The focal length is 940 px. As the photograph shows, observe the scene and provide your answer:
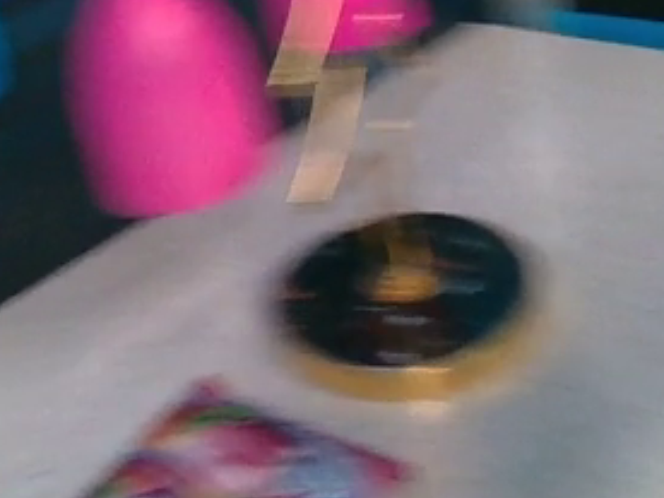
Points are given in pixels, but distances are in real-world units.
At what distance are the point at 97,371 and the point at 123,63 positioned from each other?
0.774 ft

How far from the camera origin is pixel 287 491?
432 millimetres

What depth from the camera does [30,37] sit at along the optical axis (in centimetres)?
60.3

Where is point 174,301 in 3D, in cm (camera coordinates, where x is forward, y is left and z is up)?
(62.0, 10.5, -3.5)

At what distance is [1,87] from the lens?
23.62 inches

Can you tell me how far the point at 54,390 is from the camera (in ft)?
1.842

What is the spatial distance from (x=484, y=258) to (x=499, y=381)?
8.4 cm

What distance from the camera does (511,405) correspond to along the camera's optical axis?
1.632ft

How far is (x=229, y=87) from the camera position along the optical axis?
0.421m

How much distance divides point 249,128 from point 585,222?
0.888 ft

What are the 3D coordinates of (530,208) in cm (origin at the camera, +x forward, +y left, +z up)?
(64.0, -12.9, 2.8)

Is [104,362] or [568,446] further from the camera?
[104,362]

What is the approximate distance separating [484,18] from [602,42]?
0.138 meters

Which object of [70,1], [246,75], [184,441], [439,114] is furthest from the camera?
[439,114]

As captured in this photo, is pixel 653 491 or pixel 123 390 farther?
pixel 123 390

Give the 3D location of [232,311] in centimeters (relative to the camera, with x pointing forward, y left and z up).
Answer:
(60.0, 6.4, -3.9)

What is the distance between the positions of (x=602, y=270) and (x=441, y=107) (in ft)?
0.846

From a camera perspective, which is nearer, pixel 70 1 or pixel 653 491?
pixel 653 491

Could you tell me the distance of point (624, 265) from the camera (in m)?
0.574

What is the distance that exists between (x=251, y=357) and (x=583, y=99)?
1.174ft

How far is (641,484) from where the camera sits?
1.465 feet

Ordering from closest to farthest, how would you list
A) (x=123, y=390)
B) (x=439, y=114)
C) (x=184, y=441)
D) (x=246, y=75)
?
(x=246, y=75)
(x=184, y=441)
(x=123, y=390)
(x=439, y=114)

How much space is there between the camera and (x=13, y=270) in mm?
647
